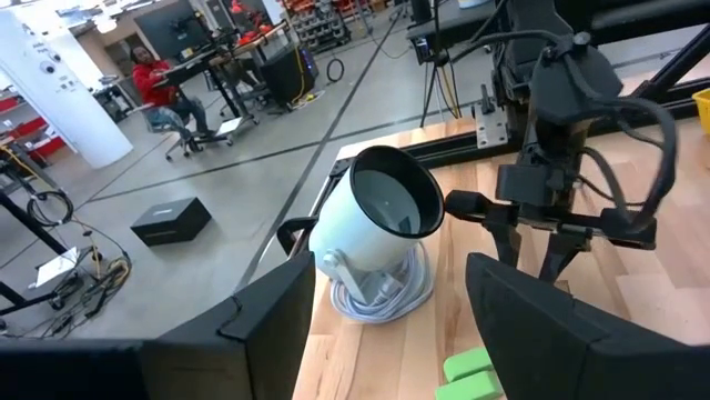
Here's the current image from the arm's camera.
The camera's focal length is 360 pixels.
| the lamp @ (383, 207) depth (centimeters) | 46 |
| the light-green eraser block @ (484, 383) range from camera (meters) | 0.33 |
